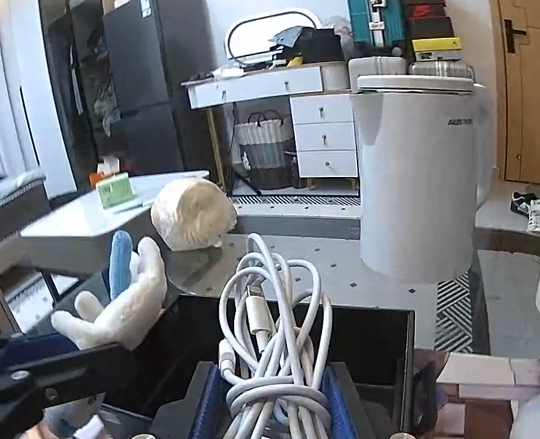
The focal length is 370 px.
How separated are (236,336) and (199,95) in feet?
7.515

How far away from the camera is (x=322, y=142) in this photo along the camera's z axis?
2.048m

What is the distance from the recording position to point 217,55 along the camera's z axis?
250.2cm

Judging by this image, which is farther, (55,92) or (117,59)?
(55,92)

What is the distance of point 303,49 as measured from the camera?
193.1 cm

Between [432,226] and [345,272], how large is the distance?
120 mm

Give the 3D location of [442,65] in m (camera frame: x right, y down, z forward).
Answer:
(0.844, -0.808, 1.604)

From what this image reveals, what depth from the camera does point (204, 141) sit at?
2.524 m

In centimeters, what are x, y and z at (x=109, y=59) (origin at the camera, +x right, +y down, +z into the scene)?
(-113.1, -119.6, 232.1)

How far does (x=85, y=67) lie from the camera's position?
8.329ft

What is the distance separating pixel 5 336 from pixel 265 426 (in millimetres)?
140

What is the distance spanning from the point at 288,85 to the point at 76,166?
79.34 inches

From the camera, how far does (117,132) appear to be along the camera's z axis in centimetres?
264.1

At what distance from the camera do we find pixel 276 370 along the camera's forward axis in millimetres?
106

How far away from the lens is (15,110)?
9.593ft

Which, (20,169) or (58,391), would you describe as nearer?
(58,391)

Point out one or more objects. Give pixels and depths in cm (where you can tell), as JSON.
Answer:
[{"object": "coiled white charging cable", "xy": [272, 409]}, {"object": "plush", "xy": [127, 301], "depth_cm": 14.3}, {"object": "tall white bin", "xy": [422, 174], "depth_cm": 35.3}, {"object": "black box", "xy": [374, 343], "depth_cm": 21.9}]

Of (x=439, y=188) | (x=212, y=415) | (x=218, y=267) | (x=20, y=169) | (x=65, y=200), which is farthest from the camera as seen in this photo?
(x=20, y=169)
